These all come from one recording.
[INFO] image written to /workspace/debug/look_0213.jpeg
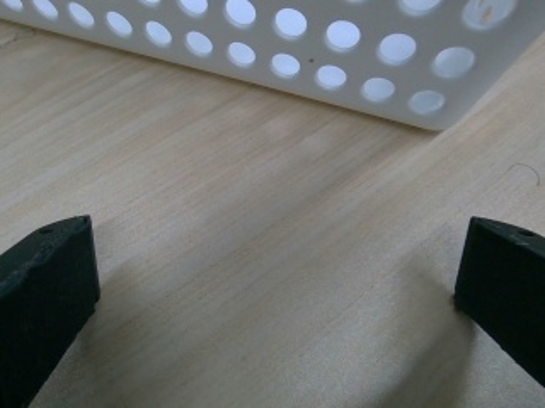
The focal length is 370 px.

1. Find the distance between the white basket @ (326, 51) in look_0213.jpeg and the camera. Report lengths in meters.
0.108 meters, roughly.
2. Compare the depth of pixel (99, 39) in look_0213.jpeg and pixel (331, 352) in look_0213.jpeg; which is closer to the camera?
The closer one is pixel (331, 352) in look_0213.jpeg.
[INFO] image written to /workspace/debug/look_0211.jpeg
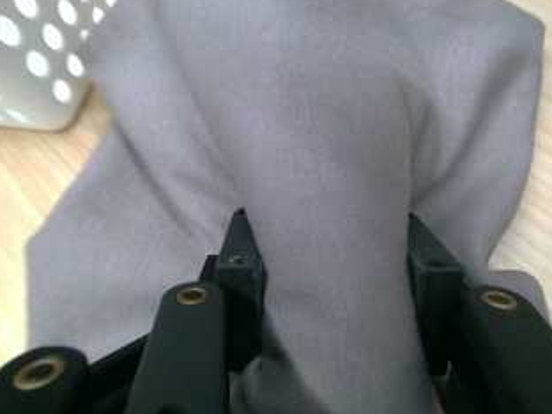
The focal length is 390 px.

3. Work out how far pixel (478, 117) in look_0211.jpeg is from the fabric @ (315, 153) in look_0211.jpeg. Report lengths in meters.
Approximately 0.073 meters.
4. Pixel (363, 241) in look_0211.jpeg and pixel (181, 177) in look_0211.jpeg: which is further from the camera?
Pixel (181, 177) in look_0211.jpeg, I'd say.
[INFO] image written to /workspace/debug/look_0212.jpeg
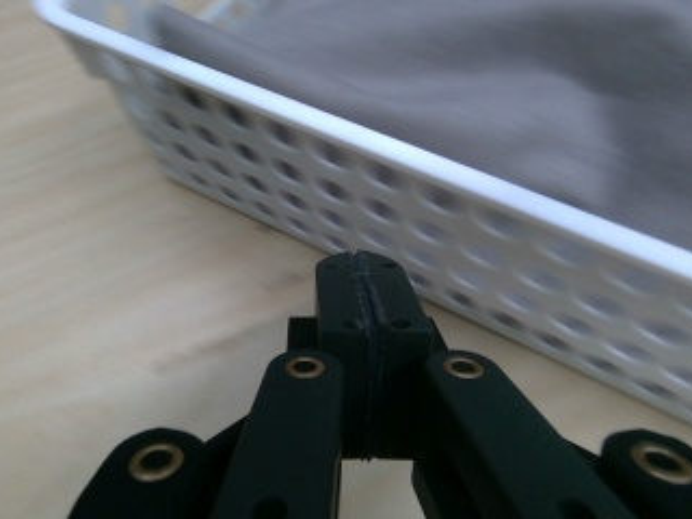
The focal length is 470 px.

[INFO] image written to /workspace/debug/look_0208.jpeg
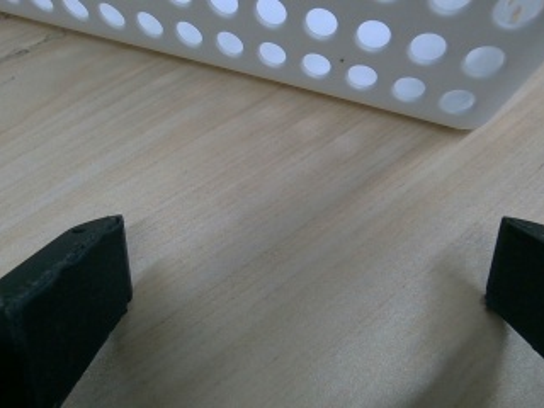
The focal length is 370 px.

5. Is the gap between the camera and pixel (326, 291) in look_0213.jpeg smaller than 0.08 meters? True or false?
False.
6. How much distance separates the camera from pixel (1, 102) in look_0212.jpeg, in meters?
0.208 meters, roughly.
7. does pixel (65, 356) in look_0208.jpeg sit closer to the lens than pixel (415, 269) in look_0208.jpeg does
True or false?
True.
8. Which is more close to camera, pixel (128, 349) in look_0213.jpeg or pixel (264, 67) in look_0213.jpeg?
That's pixel (128, 349) in look_0213.jpeg.
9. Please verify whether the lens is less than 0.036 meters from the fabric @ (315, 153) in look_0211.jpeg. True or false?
False.
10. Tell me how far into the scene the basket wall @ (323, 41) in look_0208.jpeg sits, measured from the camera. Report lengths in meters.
The camera is 0.107 meters from the basket wall @ (323, 41) in look_0208.jpeg.
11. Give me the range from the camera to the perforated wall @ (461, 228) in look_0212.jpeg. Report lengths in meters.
Roughly 0.116 meters from the viewpoint.
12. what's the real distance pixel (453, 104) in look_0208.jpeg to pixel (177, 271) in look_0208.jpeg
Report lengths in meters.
It comes to 0.096 meters.
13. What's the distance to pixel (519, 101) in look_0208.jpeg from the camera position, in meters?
Estimated at 0.130 meters.
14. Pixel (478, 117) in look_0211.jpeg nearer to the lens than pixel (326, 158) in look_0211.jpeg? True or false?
False.
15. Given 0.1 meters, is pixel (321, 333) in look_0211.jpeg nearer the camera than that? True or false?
True.
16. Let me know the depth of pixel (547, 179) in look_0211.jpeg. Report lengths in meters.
I'd estimate 0.131 meters.
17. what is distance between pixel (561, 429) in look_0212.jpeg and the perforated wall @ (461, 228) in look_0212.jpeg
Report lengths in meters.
My estimate is 0.075 meters.
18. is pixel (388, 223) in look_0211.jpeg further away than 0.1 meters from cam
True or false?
False.
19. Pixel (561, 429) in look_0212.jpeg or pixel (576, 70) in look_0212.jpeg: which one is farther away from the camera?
The more distant is pixel (576, 70) in look_0212.jpeg.
